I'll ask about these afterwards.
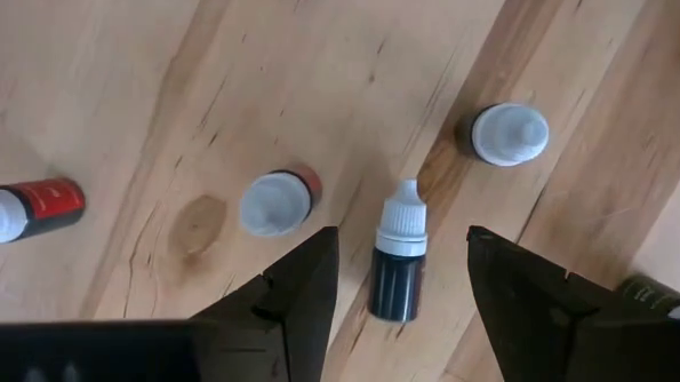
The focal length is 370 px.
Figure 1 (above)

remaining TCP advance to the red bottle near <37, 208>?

Approx. 13mm.

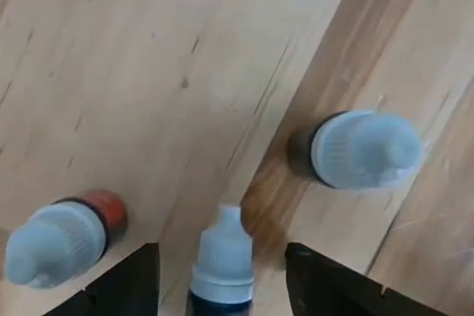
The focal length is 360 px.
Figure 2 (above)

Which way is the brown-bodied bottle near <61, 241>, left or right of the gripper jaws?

Left.

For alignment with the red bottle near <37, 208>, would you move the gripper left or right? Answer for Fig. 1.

Left.

